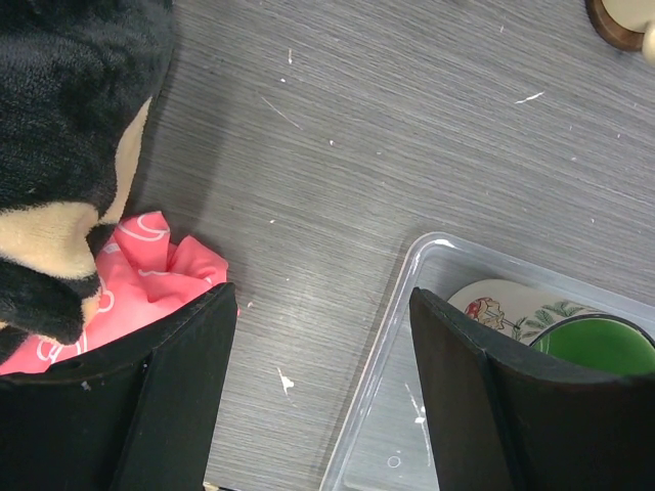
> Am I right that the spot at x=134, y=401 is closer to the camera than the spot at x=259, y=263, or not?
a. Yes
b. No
a
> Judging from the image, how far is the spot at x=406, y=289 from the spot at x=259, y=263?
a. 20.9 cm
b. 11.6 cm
b
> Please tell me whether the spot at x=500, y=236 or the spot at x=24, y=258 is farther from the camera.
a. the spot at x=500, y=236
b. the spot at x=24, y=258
a
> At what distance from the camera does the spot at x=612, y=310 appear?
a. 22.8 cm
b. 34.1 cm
b
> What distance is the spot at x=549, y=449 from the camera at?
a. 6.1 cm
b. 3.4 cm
a
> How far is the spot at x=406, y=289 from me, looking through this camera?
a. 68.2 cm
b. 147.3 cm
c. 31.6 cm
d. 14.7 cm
c
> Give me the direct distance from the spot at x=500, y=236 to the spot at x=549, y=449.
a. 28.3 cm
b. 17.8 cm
a
